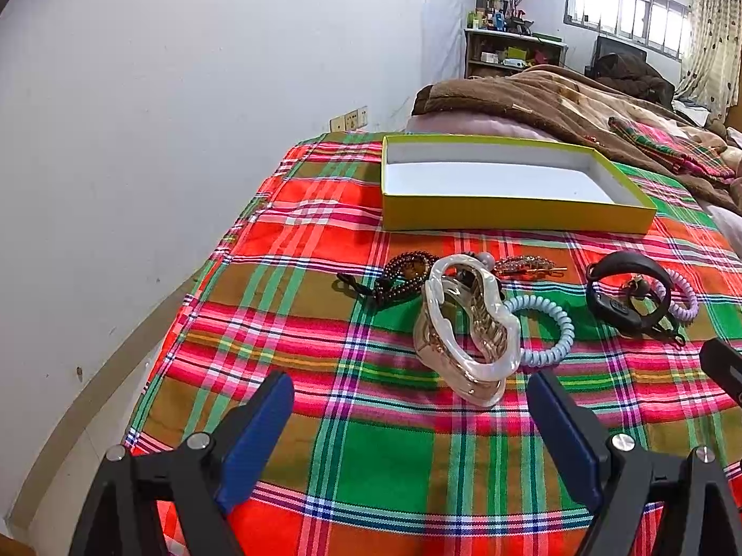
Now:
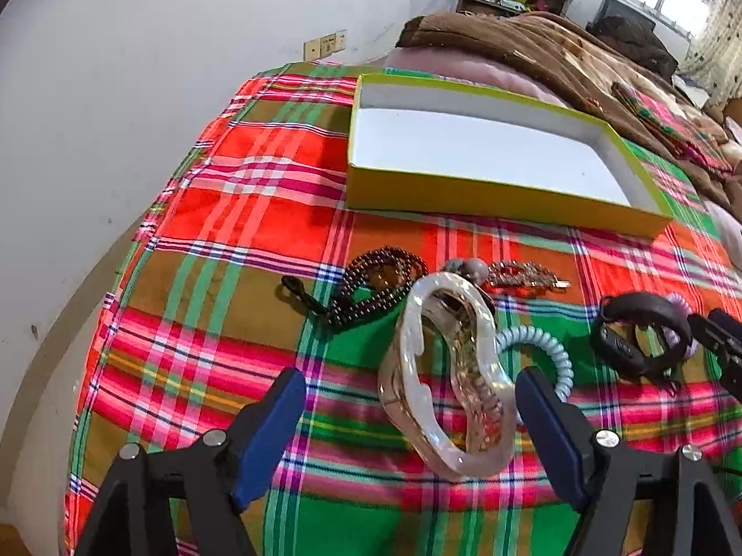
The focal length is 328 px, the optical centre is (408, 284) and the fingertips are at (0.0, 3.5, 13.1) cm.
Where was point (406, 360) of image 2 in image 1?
[431, 304]
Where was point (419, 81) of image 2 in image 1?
[434, 138]
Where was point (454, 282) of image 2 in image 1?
[465, 258]
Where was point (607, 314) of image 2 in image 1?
[594, 273]
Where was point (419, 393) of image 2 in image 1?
[442, 324]
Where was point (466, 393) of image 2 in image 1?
[483, 341]
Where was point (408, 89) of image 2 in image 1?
[425, 145]
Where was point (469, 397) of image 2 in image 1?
[485, 344]
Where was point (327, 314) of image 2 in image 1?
[373, 293]
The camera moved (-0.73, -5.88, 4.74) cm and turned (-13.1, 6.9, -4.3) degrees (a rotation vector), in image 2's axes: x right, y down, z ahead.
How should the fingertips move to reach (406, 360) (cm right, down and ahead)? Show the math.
Match in image 1: (431, 304)
Lens distortion: small
Corrected for the turn = (431, 304) rotated by (13.1, -6.9, 4.3) degrees = (393, 229)
Disparity in y = 229 - 360 = -131 px
Pixels from centre = 229 - 284 = -55 px
Depth = (focal length * move down - pixels from centre * move ahead) / disparity = (328 * (-5.88) - (-55) * 4.74) / (-131) = (-1928.64 - (-260.7)) / (-131) = -1667.94 / (-131) = 12.7 cm
Right of the camera = (x - centre x) * depth / focal length = (406 - 408) * 12.7 / 328 = -0.1 cm
Down from the camera = (y - centre y) * depth / focal length = (360 - 284) * 12.7 / 328 = 2.9 cm
From the fingertips = (right, down, depth) - fingertips = (-0.1, 2.9, 12.7) - (0.0, 3.5, 13.1) = (-0.1, -0.6, -0.4) cm
Is that point where the fingertips would close? yes
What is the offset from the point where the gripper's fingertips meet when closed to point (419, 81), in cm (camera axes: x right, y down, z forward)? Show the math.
Match in image 1: (434, 138)
Lens distortion: too large to triangulate
Depth by eye ≈ 26.8 cm
Right of the camera ≈ 1.0 cm
Down from the camera ≈ -19.2 cm
From the fingertips = (right, down, depth) - fingertips = (1.0, -19.2, 26.8) - (0.0, 3.5, 13.1) = (1.0, -22.7, 13.7) cm
Is that point where the fingertips would close? no
